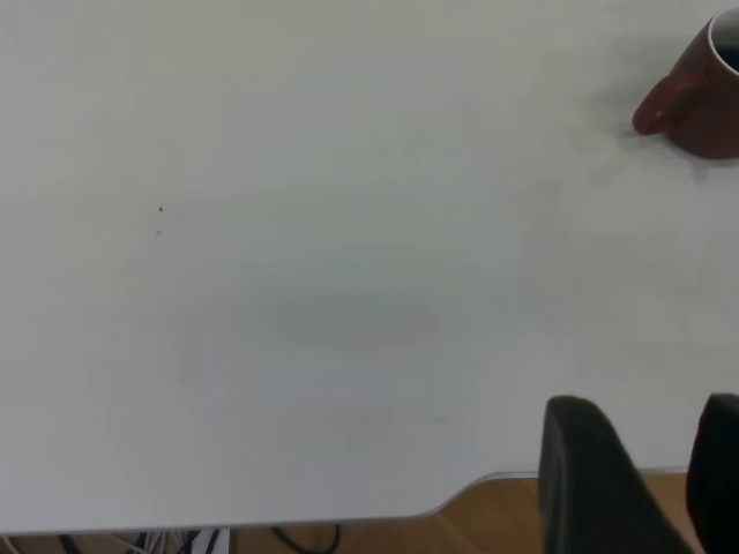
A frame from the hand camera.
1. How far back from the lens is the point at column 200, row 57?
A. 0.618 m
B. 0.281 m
A
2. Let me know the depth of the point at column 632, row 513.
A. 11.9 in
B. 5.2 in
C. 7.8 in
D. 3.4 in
D
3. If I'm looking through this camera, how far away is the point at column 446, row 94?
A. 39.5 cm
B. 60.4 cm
B
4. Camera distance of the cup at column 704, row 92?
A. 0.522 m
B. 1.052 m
A
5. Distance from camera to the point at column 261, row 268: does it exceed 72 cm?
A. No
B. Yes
A
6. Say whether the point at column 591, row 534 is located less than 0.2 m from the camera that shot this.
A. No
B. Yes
B
